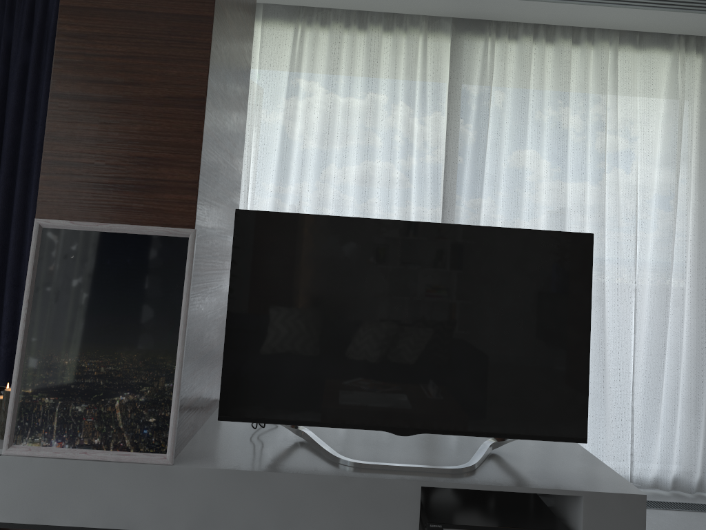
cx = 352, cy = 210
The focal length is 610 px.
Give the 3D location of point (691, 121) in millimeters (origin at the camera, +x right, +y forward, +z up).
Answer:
(1939, 3492, 509)

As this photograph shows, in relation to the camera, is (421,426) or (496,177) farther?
(496,177)

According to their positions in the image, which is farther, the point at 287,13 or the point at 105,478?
the point at 287,13

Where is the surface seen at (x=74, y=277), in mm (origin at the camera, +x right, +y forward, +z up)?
(-859, 1876, -205)

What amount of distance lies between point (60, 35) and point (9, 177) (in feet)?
5.54

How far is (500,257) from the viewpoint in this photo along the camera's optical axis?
208 cm

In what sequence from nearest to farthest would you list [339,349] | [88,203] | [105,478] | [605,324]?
[105,478], [88,203], [339,349], [605,324]

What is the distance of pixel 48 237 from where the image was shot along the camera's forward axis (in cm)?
189

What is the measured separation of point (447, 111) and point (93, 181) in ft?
6.97

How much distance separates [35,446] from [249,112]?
211 centimetres

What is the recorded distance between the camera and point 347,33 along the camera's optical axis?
11.7 ft

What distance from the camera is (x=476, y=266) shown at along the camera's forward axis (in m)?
2.07

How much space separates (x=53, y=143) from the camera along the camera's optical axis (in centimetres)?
192

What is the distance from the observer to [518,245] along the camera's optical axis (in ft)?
6.84

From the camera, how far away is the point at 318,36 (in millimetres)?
3536

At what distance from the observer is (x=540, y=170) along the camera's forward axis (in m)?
3.45

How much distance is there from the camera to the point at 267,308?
2.04m

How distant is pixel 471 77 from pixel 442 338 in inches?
75.9

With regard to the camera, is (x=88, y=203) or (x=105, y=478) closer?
(x=105, y=478)

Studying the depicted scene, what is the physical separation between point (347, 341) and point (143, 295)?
2.21 ft

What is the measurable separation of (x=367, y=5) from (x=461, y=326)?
6.64 feet

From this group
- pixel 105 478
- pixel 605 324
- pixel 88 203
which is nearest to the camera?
pixel 105 478

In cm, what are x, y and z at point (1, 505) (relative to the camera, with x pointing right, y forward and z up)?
(-102, 177, -86)
